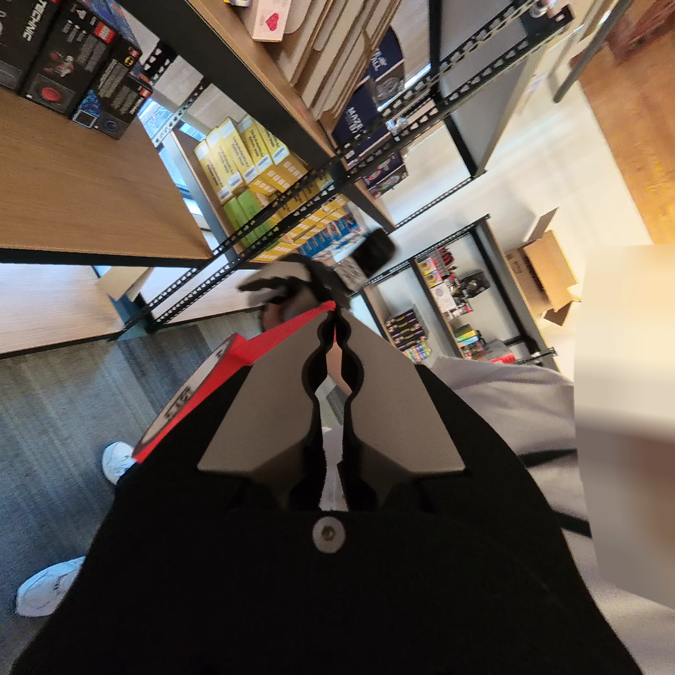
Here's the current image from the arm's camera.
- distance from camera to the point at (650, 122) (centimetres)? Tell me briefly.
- The point at (650, 122) lies at roughly 222.5 centimetres from the camera.
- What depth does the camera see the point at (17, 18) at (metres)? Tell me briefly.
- The point at (17, 18) lies at roughly 0.540 metres from the camera.
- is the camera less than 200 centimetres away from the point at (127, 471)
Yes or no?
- yes
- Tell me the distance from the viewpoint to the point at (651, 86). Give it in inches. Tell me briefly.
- Along the camera's viewing axis, the point at (651, 86) is 85.6 inches out.
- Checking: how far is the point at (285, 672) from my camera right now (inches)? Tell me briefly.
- The point at (285, 672) appears at a camera distance of 1.5 inches.
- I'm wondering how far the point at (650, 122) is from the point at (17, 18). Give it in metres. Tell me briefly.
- Taking depth into account, the point at (17, 18) and the point at (650, 122) are 3.664 metres apart.
